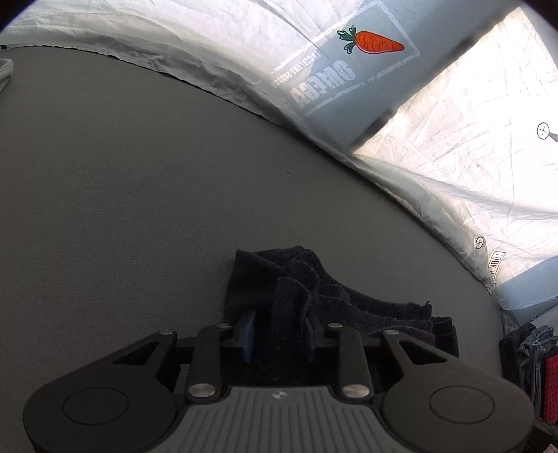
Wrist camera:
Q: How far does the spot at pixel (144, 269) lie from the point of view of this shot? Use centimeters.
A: around 16.2 cm
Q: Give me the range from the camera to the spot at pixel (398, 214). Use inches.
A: around 14.7 in
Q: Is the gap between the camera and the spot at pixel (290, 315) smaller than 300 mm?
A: yes
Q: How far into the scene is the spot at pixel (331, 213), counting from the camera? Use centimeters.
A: around 28.7 cm
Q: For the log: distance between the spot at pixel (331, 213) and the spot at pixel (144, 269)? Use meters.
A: around 0.204 m
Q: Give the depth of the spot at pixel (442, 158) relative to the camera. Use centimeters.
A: around 30.3 cm
